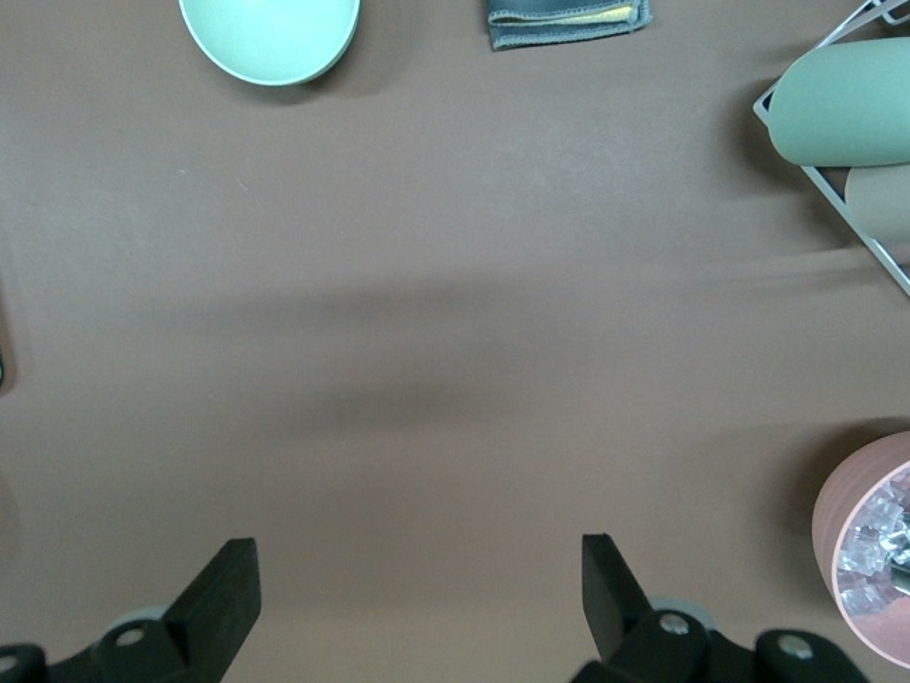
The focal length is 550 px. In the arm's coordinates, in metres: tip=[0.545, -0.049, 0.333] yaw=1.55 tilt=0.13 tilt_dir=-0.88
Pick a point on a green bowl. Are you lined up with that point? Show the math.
Green bowl: at (270, 37)
Going straight down, the gripper lands at: (481, 334)
Error right in the image ≈ -0.168 m
Error up in the image ≈ 0.248 m
Image right, in the arm's axes = (cos(yaw), sin(yaw)) = (cos(1.55), sin(1.55)) = (0.021, 1.000)
Image up, in the arm's axes = (-sin(yaw), cos(yaw)) = (-1.000, 0.021)
Move = error right * image right + error up * image up = -0.168 * (0.021, 1.000) + 0.248 * (-1.000, 0.021) = (-0.252, -0.163) m
New position = tip + move = (0.545, -0.049) + (-0.252, -0.163) = (0.293, -0.212) m
Distance to move = sqrt((-0.252)^2 + (-0.163)^2) = 0.300 m
Lined up (within 0.02 m)? 0.300 >= 0.02, so no
